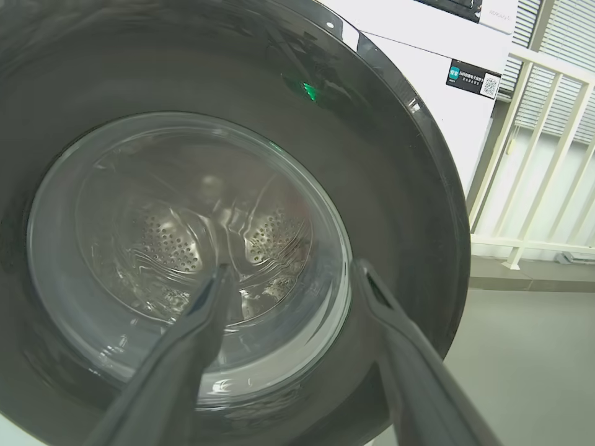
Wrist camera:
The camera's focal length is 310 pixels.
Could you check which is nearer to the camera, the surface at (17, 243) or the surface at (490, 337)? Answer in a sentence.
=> Pretty sure it's the surface at (17, 243).
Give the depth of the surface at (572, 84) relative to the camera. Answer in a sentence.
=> I'd say 117 cm.
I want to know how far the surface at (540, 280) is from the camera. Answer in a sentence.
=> Its depth is about 136 cm.
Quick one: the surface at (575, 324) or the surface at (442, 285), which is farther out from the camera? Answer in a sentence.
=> The surface at (575, 324) is further away.
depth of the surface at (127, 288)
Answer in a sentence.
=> That's 30 cm.
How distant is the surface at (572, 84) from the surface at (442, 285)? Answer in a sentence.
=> They're about 153 cm apart.
